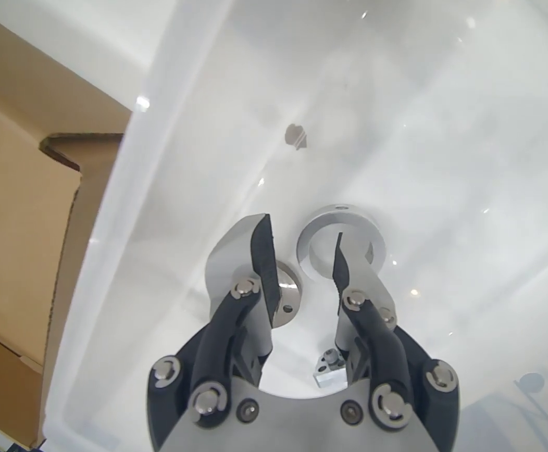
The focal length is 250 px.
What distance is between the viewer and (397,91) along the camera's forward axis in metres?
0.116

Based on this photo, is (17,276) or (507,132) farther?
(17,276)

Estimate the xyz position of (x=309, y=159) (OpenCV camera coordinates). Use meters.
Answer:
(0.019, -0.036, 0.136)

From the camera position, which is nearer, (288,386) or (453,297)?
(453,297)

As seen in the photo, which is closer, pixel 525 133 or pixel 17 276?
pixel 525 133

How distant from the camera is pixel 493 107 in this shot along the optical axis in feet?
0.359

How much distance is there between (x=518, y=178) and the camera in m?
0.118

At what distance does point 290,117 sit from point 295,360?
0.577 ft

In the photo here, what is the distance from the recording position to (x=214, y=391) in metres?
0.062

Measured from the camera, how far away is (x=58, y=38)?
141 mm

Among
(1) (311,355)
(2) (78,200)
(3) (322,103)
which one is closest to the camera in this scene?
(2) (78,200)

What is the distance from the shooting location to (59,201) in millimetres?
180

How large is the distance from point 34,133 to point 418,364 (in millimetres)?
139

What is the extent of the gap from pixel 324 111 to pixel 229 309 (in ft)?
0.339

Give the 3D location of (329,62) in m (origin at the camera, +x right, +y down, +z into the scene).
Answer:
(0.026, -0.077, 0.117)

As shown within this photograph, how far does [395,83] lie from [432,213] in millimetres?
70

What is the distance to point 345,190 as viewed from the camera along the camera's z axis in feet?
0.455

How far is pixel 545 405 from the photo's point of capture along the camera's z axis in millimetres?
161

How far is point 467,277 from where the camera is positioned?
14.2cm

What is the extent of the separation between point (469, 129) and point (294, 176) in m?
0.090

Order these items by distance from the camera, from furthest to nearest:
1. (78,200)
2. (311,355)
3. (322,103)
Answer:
(311,355), (322,103), (78,200)

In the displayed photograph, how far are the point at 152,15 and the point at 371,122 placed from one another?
4.82 inches

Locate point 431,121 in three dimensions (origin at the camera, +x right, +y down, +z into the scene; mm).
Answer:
(77, -52, 118)
